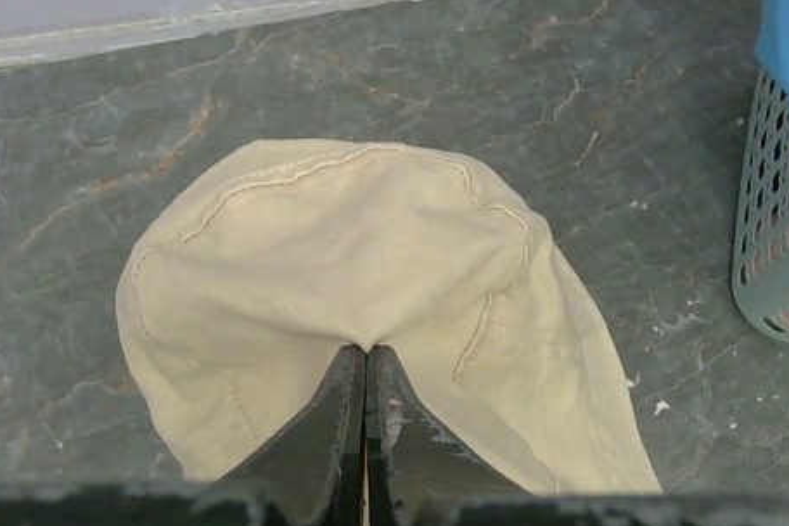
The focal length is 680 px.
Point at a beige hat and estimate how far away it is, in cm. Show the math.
Location: (307, 248)
Opposite edges: (117, 305), (603, 322)
Span in pixels = sqrt((603 - 117)**2 + (322 - 305)**2) = 486 px
Real span ~ 12.2 cm
Distance = focal length * real span / span in pixels = 680 * 12.2 / 486 = 17.1 cm
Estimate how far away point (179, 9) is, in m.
0.518
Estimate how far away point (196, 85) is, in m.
0.518
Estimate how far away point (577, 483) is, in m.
0.160
